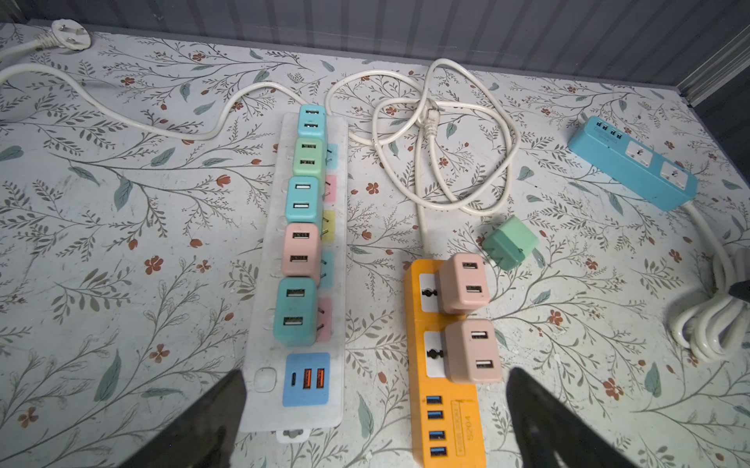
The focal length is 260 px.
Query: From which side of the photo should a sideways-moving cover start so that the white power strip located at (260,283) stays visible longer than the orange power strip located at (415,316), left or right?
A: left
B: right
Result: B
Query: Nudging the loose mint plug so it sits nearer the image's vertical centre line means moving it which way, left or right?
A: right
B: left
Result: B
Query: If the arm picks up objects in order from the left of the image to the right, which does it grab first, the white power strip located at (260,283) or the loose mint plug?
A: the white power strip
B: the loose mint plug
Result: A
